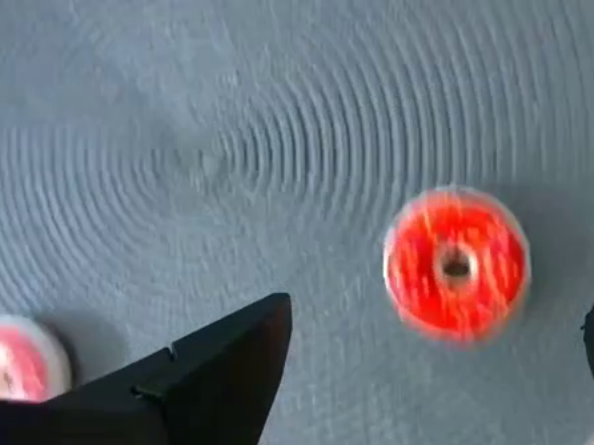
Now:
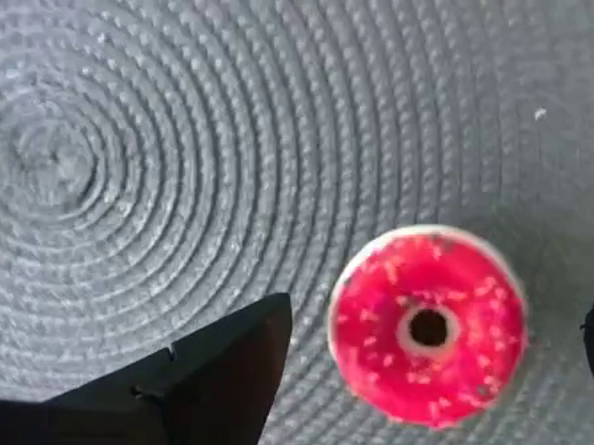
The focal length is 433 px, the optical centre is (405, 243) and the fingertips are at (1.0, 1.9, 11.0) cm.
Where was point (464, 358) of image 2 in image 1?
[481, 282]
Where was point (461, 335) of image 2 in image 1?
[478, 265]
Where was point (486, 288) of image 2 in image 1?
[497, 233]
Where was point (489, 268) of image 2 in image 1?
[499, 218]
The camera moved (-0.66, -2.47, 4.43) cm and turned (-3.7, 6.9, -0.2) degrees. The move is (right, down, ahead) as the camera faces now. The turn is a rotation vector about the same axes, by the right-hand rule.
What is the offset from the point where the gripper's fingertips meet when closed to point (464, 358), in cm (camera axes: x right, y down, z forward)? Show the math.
Same point in image 1: (481, 282)
Lens distortion: small
Without the rotation = (481, 282) rotated by (3.7, -6.9, 0.2) degrees = (428, 254)
Parallax in y = 254 - 358 = -104 px
Pixels from centre = 254 - 243 = 11 px
Depth = (focal length * move down - pixels from centre * move ahead) / parallax = (433 * (-2.47) - 11 * 4.43) / (-104) = (-1069.51 - 48.73) / (-104) = -1118.24 / (-104) = 10.8 cm
Right of the camera = (x - centre x) * depth / focal length = (464 - 405) * 10.8 / 433 = 1.5 cm
Down from the camera = (y - centre y) * depth / focal length = (358 - 243) * 10.8 / 433 = 2.9 cm
From the fingertips = (right, down, depth) - fingertips = (1.5, 2.9, 10.8) - (1.0, 1.9, 11.0) = (0.5, 1.0, -0.2) cm
Between the fingers? yes
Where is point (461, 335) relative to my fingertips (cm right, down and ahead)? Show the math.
Same point in image 1: (478, 265)
Lens distortion: small
Without the rotation = (478, 265) rotated by (3.7, -6.9, 0.2) degrees = (425, 237)
Parallax in y = 237 - 335 = -98 px
Pixels from centre = 237 - 243 = -6 px
Depth = (focal length * move down - pixels from centre * move ahead) / parallax = (433 * (-2.47) - (-6) * 4.43) / (-98) = (-1069.51 - (-26.58)) / (-98) = -1042.93 / (-98) = 10.6 cm
Right of the camera = (x - centre x) * depth / focal length = (461 - 405) * 10.6 / 433 = 1.4 cm
Down from the camera = (y - centre y) * depth / focal length = (335 - 243) * 10.6 / 433 = 2.3 cm
From the fingertips = (right, down, depth) - fingertips = (1.4, 2.3, 10.6) - (1.0, 1.9, 11.0) = (0.4, 0.4, -0.4) cm
Between the fingers? yes
